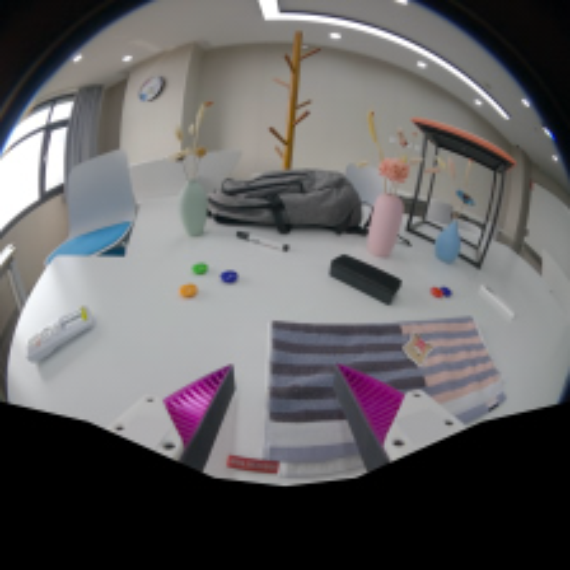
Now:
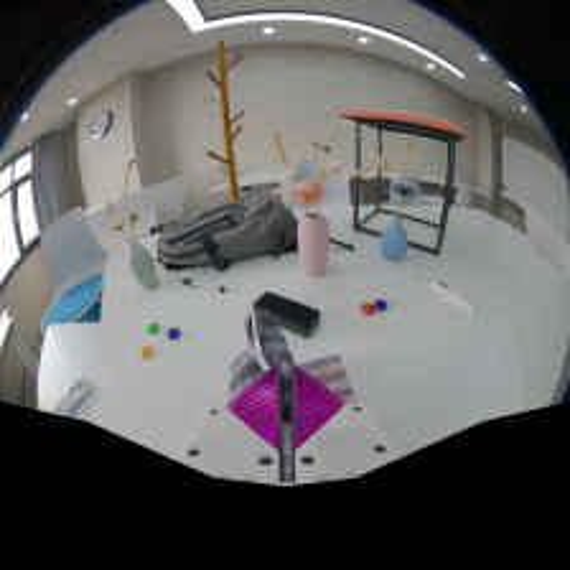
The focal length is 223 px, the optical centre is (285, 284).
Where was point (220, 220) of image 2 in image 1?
[288, 183]
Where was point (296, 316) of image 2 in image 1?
[381, 280]
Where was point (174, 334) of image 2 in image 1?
[228, 278]
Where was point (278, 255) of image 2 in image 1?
[340, 233]
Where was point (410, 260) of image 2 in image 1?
[459, 266]
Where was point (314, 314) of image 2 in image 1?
[396, 283]
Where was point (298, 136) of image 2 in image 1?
[346, 143]
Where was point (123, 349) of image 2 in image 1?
[153, 285]
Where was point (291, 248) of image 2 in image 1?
[353, 229]
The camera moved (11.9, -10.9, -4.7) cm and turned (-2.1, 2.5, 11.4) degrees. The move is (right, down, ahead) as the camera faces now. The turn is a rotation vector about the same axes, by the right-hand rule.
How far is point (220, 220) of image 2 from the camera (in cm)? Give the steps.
Same point in image 1: (288, 183)
Lens distortion: too large to triangulate
Estimated depth ≈ 61.4 cm
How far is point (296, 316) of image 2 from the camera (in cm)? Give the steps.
Same point in image 1: (381, 280)
Lens distortion: too large to triangulate
Estimated depth ≈ 40.6 cm
